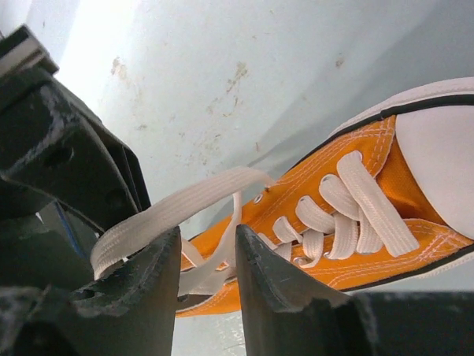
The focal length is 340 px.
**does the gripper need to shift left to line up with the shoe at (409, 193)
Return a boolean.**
false

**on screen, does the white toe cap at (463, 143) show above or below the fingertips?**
above

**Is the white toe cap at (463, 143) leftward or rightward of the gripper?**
right

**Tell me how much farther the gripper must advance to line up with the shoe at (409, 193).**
1.2 cm

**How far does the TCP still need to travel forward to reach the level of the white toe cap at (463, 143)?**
1.8 cm

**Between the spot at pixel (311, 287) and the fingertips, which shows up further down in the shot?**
the spot at pixel (311, 287)

